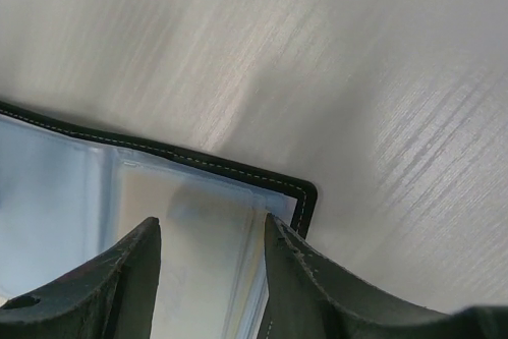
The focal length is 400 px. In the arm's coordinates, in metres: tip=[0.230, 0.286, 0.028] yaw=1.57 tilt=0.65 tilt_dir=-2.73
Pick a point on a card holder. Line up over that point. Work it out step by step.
Card holder: pixel (54, 173)
Spot straight below the gripper: (221, 214)
Gap right in the image ≈ -0.076 m
Gap up in the image ≈ 0.010 m
Image right, in the arm's axes = (cos(yaw), sin(yaw)) = (cos(1.57), sin(1.57)) = (0.001, 1.000)
Image up, in the arm's axes = (-sin(yaw), cos(yaw)) = (-1.000, 0.001)
Move = gap right × image right + gap up × image up = -0.076 × (0.001, 1.000) + 0.010 × (-1.000, 0.001) = (-0.010, -0.076) m
New position = tip + move = (0.230, 0.286) + (-0.010, -0.076) = (0.220, 0.210) m
Distance to move = √((-0.010)² + (-0.076)²) = 0.077 m
Lined up before moving (within 0.02 m)? 0.077 ≥ 0.02, so no
